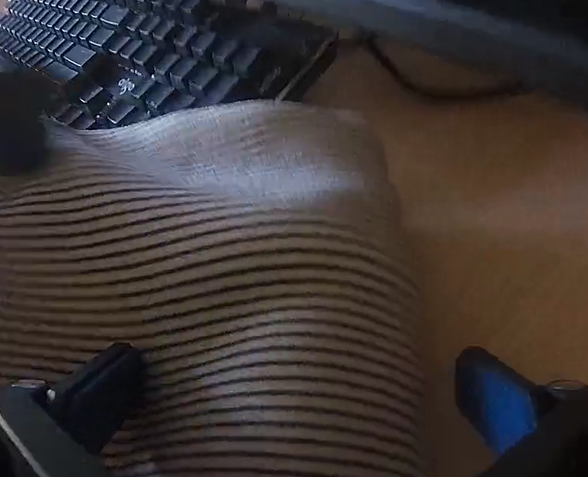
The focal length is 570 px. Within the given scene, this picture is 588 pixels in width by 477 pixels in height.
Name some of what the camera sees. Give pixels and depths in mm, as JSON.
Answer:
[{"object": "keyboard", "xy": [152, 52], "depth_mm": 313}]

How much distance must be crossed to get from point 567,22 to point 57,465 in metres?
0.156

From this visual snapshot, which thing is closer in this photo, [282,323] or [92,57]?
[282,323]

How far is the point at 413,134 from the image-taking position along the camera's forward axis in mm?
288

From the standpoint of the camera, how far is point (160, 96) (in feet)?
0.958

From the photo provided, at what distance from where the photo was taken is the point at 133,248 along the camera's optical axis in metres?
0.149

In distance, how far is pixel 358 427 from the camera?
118 millimetres

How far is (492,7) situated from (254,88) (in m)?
0.139

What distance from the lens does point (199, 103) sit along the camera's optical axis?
0.913 feet

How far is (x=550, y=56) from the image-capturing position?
14.6 centimetres

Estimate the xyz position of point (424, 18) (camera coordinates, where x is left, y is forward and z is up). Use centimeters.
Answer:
(-4.4, 17.9, 7.4)

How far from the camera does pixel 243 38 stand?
0.289 meters

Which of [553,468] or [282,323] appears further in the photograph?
[282,323]

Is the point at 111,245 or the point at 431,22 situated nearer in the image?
the point at 111,245

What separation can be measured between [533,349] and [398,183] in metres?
0.106

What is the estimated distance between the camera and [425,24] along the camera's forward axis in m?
0.180

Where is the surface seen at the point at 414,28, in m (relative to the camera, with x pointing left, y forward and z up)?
(-0.042, 0.184, 0.072)

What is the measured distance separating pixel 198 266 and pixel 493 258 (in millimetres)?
132
